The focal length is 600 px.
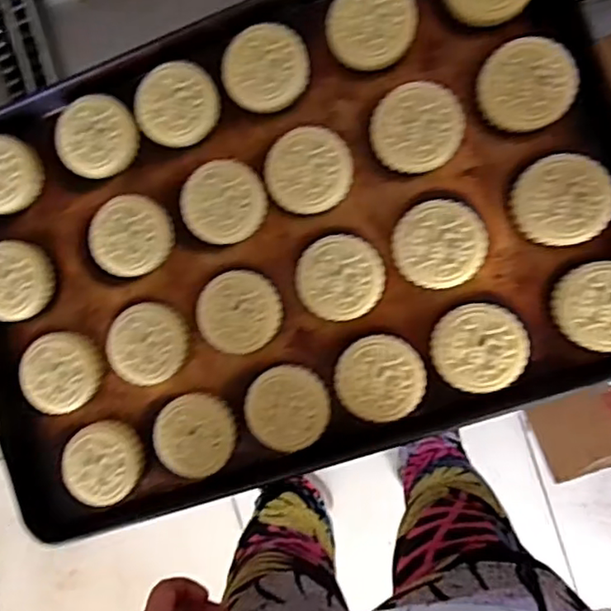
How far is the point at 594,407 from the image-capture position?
2.139 ft

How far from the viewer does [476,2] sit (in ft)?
1.59

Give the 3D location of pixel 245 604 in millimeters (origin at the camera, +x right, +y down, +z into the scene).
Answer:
(-68, 331, 680)

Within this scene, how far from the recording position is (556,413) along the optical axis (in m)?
0.66

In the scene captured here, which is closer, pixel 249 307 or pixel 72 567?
pixel 249 307

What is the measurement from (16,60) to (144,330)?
0.967 feet

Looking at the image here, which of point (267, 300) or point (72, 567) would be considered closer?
point (267, 300)

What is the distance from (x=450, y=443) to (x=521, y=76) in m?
0.77

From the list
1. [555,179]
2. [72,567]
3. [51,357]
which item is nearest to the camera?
[555,179]

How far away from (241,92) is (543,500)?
1.05 metres

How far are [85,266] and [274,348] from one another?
0.19 meters

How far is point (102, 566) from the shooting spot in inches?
53.70

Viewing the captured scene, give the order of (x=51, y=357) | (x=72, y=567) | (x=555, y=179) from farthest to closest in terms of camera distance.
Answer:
1. (x=72, y=567)
2. (x=51, y=357)
3. (x=555, y=179)

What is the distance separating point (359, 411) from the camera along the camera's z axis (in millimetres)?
512

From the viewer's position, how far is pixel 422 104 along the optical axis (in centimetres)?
49.5

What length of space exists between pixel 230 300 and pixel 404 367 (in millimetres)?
156

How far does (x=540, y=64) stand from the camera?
0.48m

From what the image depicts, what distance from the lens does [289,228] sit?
0.53 m

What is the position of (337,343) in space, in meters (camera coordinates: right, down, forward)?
(0.028, 0.034, 0.540)

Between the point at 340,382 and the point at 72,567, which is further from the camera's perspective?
the point at 72,567

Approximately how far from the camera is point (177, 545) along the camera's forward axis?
1.44 meters

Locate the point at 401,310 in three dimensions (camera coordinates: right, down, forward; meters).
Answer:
(0.081, 0.004, 0.522)

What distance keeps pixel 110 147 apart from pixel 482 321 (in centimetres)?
35.4
